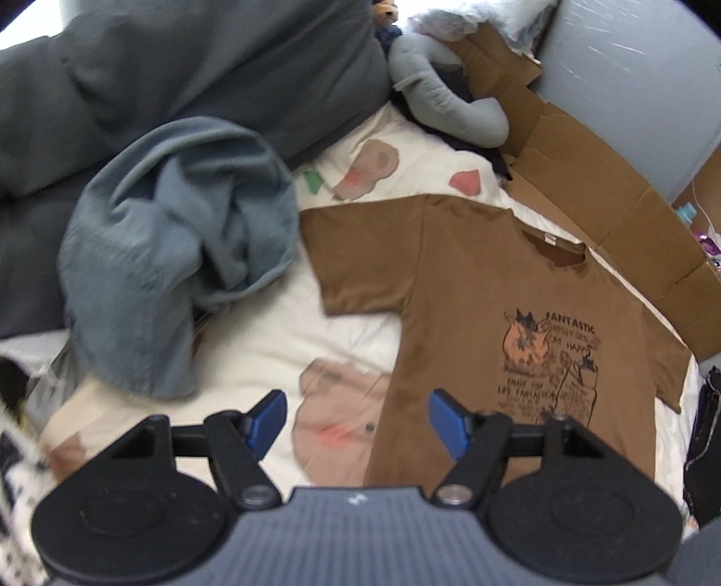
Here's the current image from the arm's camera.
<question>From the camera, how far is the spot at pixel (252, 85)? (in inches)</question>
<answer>13.6</answer>
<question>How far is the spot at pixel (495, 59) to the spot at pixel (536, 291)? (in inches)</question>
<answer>19.7</answer>
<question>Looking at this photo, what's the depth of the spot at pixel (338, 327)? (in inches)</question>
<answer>15.6</answer>
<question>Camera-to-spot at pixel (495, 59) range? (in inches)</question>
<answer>20.4</answer>
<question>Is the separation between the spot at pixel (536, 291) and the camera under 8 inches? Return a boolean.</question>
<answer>False</answer>
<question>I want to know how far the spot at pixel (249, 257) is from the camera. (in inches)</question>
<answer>14.9</answer>
